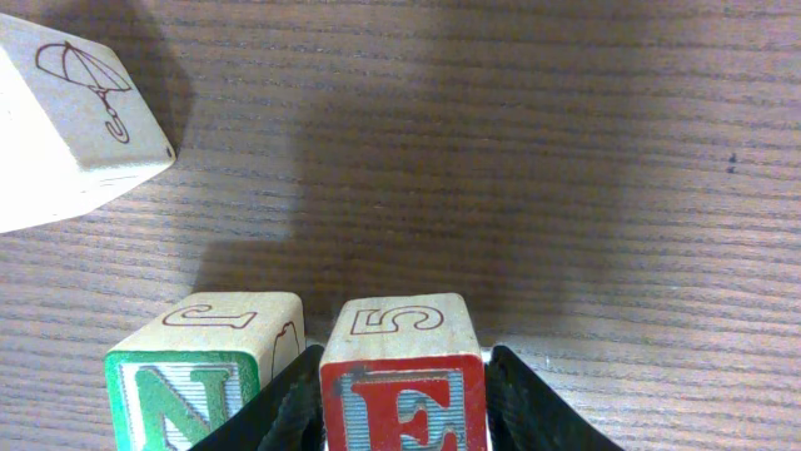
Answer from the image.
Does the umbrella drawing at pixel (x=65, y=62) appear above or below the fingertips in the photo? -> above
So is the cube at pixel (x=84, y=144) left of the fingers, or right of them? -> left
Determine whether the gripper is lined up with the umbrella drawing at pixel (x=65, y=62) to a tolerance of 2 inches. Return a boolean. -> false
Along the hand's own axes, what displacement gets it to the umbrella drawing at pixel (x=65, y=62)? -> left: 2.5 inches, then up: 2.6 inches, then forward: 0.4 inches
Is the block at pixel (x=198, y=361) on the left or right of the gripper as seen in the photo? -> left
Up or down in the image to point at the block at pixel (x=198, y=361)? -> up
